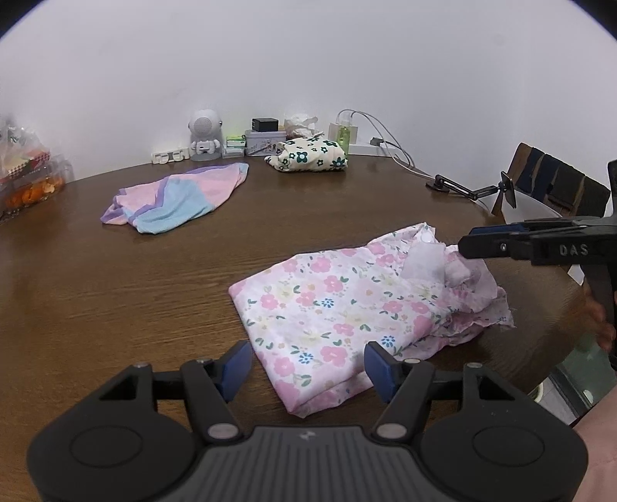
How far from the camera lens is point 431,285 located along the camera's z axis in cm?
24.4

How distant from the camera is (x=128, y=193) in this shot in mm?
429

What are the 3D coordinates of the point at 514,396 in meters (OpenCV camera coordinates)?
(0.060, 0.034, 0.062)

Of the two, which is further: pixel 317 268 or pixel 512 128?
pixel 512 128

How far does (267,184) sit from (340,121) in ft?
1.316

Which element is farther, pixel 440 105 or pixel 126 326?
pixel 440 105

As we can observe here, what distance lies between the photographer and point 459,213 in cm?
49.3

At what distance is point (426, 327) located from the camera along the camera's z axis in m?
0.207

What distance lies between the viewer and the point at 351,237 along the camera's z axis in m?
0.375

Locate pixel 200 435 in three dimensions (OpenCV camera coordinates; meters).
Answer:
(-0.026, 0.037, 0.058)

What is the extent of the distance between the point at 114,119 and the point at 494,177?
4.754 feet

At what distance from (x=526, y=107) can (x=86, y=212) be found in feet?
5.309

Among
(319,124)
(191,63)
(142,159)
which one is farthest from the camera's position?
(319,124)

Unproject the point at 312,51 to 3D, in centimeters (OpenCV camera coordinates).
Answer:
(1.2, -61.7, 60.4)

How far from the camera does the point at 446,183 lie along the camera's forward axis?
1.936 ft

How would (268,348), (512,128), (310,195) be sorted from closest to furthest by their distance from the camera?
(268,348) < (310,195) < (512,128)

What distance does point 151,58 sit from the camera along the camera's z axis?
0.486m

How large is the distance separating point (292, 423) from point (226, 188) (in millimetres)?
404

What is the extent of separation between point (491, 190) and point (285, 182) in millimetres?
489

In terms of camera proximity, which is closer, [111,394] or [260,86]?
[111,394]

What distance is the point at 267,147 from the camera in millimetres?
683

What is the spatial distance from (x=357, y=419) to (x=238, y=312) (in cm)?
12.9

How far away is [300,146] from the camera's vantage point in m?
0.565
